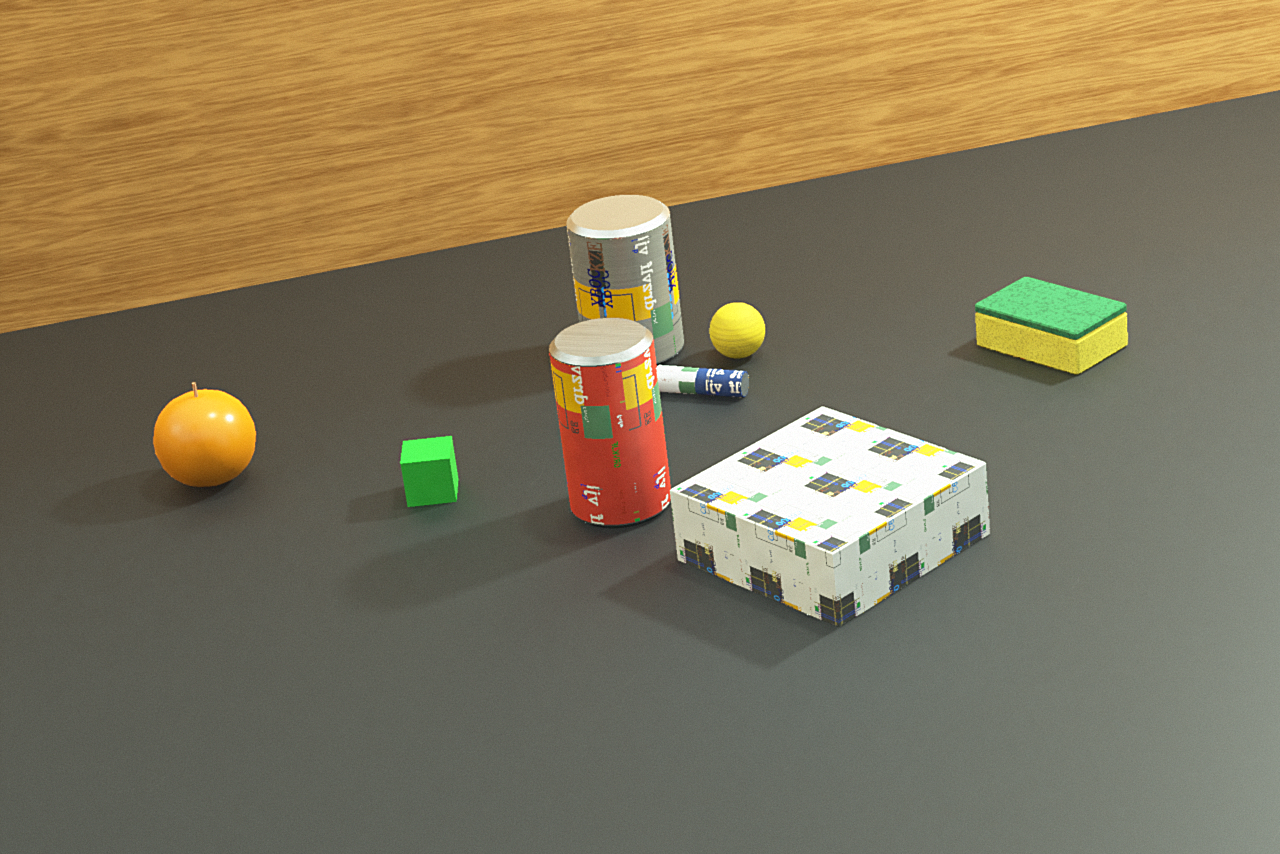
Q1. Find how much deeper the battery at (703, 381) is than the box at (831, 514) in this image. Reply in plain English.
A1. Depth difference is 1 foot.

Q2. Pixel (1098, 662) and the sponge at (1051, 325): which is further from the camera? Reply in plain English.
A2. The sponge at (1051, 325) sits farther back.

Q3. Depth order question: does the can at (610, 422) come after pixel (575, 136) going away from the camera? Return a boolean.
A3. false

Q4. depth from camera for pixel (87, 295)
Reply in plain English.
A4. It's 7 feet away.

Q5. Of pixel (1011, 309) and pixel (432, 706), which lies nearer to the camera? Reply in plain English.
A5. The closer one is pixel (432, 706).

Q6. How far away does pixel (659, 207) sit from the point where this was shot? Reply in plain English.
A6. Pixel (659, 207) sits about 6 feet away.

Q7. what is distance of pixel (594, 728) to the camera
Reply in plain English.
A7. That's 5 feet.

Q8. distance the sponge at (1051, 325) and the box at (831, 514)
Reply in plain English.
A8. approx 1 foot

